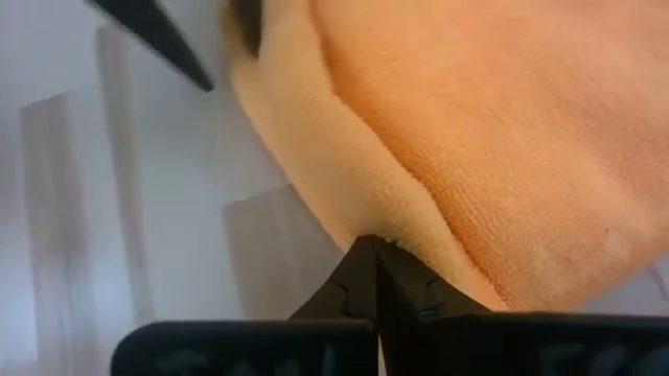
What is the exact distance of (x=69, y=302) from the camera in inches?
5.40

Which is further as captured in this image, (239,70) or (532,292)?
(239,70)

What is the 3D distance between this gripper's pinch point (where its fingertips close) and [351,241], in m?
0.007

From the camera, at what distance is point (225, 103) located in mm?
140

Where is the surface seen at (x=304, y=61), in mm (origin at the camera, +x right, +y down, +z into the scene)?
(-11, -46, 122)

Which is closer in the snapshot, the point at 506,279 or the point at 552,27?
the point at 506,279

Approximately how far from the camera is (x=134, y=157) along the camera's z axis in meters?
0.14

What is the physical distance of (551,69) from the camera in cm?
12.0

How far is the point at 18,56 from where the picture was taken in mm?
164

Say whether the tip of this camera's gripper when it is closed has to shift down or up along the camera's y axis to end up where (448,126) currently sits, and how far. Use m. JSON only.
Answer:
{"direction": "up", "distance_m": 0.040}

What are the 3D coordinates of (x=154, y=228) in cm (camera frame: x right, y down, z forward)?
(-7.3, 1.6, 13.6)

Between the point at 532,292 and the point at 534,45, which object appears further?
the point at 534,45

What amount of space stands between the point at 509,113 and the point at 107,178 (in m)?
0.16

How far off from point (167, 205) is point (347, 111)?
0.268 feet

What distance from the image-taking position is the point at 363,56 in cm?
12.7

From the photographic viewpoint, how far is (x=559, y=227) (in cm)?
10.4

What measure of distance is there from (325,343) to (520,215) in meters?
0.09

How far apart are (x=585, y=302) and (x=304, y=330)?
0.11 m

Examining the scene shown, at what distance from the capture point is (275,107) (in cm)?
12.6

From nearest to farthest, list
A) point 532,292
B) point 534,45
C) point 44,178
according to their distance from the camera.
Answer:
point 532,292, point 534,45, point 44,178

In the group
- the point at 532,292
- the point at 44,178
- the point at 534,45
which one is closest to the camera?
the point at 532,292

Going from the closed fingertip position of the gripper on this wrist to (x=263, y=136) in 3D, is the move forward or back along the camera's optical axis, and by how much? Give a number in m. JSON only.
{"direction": "forward", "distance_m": 0.025}

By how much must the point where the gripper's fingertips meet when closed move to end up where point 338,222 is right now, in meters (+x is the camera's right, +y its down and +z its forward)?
(-0.010, -0.007, 0.008)

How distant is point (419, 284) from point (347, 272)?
16 mm

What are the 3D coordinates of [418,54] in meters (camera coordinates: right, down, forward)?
(0.031, -0.050, 0.126)

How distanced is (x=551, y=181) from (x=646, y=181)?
0.097 ft

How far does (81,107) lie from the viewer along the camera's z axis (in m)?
0.15
